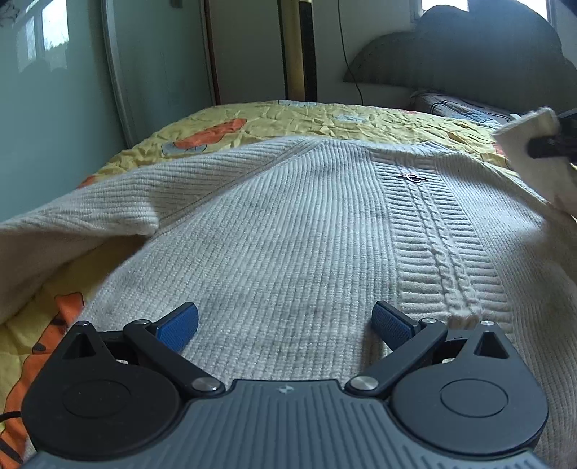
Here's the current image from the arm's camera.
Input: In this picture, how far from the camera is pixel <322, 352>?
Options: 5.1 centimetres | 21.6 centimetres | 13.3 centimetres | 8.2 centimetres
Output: 13.3 centimetres
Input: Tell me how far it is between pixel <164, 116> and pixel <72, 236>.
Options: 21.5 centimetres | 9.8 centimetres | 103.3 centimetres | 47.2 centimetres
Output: 103.3 centimetres
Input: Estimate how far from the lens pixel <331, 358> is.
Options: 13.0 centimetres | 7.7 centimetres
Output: 13.0 centimetres
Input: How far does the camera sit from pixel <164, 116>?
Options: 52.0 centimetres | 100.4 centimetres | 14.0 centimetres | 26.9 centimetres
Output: 100.4 centimetres
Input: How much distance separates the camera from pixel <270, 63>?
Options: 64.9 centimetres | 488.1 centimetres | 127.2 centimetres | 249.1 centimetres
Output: 127.2 centimetres
